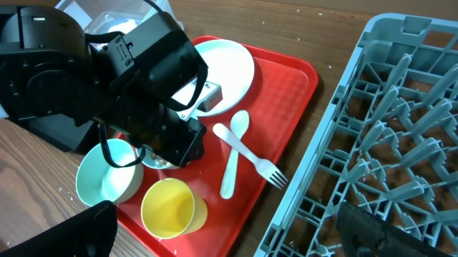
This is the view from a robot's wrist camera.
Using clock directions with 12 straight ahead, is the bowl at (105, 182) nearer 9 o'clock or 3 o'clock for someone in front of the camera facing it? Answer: 3 o'clock.
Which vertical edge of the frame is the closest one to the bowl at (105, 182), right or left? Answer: Left.
